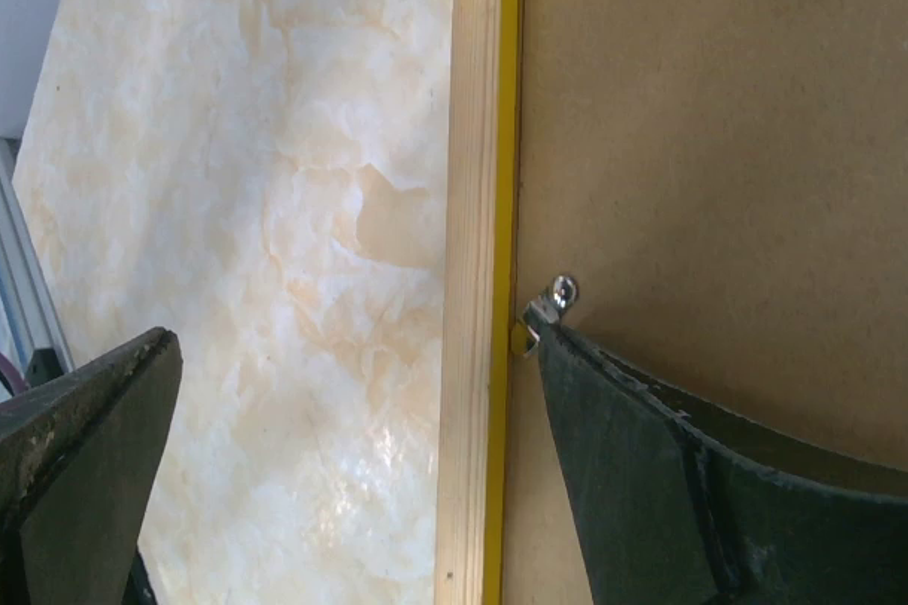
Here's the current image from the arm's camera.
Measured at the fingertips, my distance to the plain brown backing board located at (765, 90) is 0.097 metres.
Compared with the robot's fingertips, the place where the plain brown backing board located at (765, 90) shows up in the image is higher.
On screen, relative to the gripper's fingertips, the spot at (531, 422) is lower.
